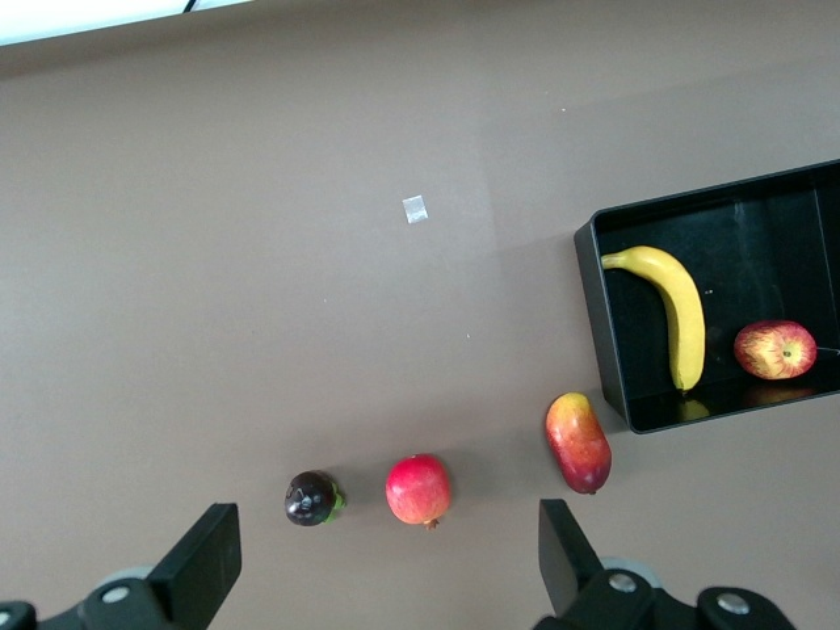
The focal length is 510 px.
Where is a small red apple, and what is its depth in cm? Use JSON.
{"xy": [775, 348], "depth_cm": 56.5}
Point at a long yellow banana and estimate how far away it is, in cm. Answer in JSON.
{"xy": [651, 263], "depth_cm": 58.3}
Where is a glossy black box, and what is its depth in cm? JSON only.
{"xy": [756, 242], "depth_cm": 61.8}
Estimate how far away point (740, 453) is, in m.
0.633
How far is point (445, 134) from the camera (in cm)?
61.6
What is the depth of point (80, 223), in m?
0.629
